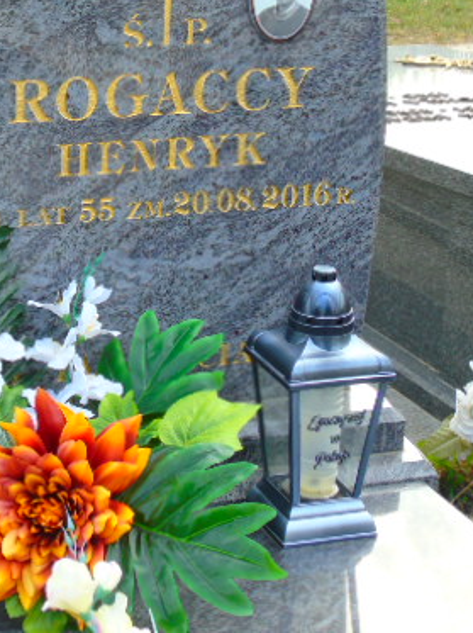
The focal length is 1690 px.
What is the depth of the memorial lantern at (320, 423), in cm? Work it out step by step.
Opposite edges: (314, 266), (329, 542)
Actual size ~ 32.0 cm
Size in the image = sqrt((329 - 314)**2 + (542 - 266)**2) = 276 px
Distance = focal length * actual size / size in the image = 1690 * 32.0 / 276 = 195.9 cm
